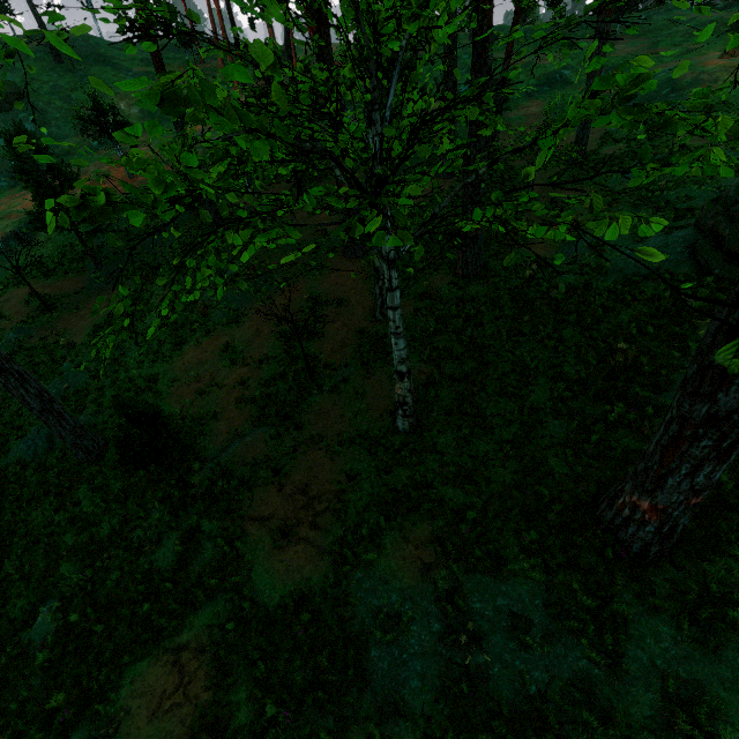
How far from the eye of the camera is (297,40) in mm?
4512

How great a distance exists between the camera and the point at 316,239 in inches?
848

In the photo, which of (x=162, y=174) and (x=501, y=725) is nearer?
(x=162, y=174)

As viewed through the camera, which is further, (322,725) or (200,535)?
(200,535)

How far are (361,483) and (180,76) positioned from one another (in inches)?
342

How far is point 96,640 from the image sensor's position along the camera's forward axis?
8508mm

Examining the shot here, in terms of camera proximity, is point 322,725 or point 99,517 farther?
point 99,517

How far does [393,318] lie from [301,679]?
757 cm

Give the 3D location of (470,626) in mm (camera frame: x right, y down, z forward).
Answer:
(1856, 4721, 6789)

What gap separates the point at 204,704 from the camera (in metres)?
7.25

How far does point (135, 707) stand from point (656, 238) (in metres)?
20.2

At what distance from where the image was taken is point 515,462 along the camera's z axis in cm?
893

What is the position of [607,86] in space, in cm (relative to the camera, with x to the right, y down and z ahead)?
(299, -355, 463)

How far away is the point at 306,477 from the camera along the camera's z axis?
402 inches

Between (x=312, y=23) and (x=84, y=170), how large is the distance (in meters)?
51.5

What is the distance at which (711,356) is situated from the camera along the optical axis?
4.52m

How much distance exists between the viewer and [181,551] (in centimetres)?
935

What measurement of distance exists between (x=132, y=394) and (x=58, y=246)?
23378mm

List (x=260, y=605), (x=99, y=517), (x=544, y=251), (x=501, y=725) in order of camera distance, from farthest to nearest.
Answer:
(x=544, y=251)
(x=99, y=517)
(x=260, y=605)
(x=501, y=725)

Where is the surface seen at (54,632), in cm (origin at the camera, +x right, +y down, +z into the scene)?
(-771, 644, 905)

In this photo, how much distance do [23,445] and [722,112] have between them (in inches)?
1760

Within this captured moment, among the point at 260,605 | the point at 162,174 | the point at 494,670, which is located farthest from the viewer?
the point at 260,605

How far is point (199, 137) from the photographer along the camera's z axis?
10172 mm
